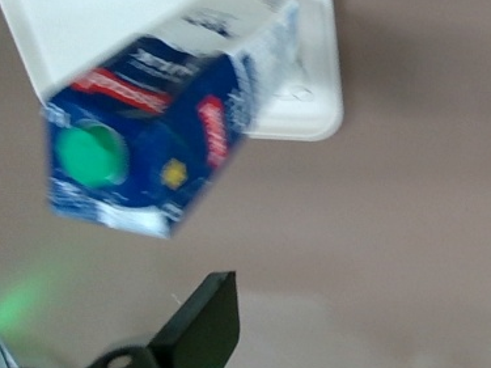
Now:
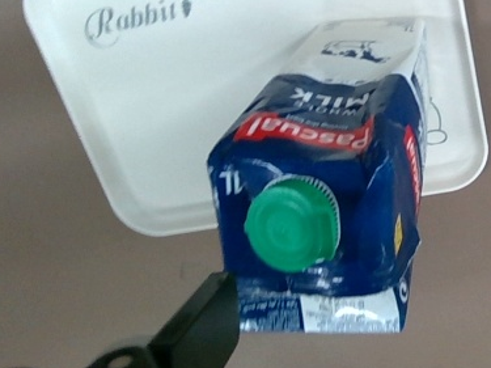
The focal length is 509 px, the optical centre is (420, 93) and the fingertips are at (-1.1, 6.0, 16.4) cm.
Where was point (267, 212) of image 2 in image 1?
[73, 144]
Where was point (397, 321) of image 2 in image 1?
[167, 233]
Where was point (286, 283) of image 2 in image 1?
[89, 193]
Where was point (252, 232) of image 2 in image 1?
[63, 154]
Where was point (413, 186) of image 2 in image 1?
[208, 142]
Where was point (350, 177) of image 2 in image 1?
[135, 132]
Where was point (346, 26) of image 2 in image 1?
out of view
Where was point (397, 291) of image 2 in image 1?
[167, 214]
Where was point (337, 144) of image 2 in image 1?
[142, 105]
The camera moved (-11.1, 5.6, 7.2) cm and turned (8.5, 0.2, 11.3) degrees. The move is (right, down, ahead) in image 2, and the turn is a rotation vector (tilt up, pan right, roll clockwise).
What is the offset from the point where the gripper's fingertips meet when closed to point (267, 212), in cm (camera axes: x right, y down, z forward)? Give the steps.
Match in image 1: (73, 144)
Lens distortion: small
Corrected for the turn = (73, 144) rotated by (-8.5, -0.2, -11.3) degrees = (83, 293)
Disparity in x = 83 - 267 = -184 px
Pixels from centre = 83 - 420 = -337 px
Depth = (focal length · move right - pixels from centre · move ahead) / disparity = (509 · (-11.1) - (-337) · 7.2) / (-184) = (-5649.9 - (-2426.4)) / (-184) = -3223.5 / (-184) = 17.5 cm
Right of the camera = (x - centre x) · depth / focal length = (267 - 420) · 17.5 / 509 = -5.3 cm
Down from the camera = (y - centre y) · depth / focal length = (212 - 93) · 17.5 / 509 = 4.1 cm
Offset = (right, down, depth) - fingertips = (-5.3, 4.1, 17.5) - (-1.1, 6.0, 16.4) = (-4.2, -1.9, 1.1) cm
If I closed now, would that point be between the fingertips? maybe
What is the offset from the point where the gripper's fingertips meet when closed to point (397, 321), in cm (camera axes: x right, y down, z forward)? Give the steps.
Match in image 1: (167, 233)
Lens distortion: small
Corrected for the turn = (167, 233) rotated by (-8.5, -0.2, -11.3) degrees = (191, 370)
Disparity in x = 191 - 397 = -206 px
Pixels from centre = 191 - 420 = -229 px
Depth = (focal length · move right - pixels from centre · move ahead) / disparity = (509 · (-11.1) - (-229) · 7.2) / (-206) = (-5649.9 - (-1648.8)) / (-206) = -4001.1 / (-206) = 19.4 cm
Right of the camera = (x - centre x) · depth / focal length = (397 - 420) · 19.4 / 509 = -0.9 cm
Down from the camera = (y - centre y) · depth / focal length = (321 - 93) · 19.4 / 509 = 8.7 cm
Offset = (right, down, depth) - fingertips = (-0.9, 8.7, 19.4) - (-1.1, 6.0, 16.4) = (0.2, 2.7, 3.0) cm
If I closed now, would that point be between the fingertips? no
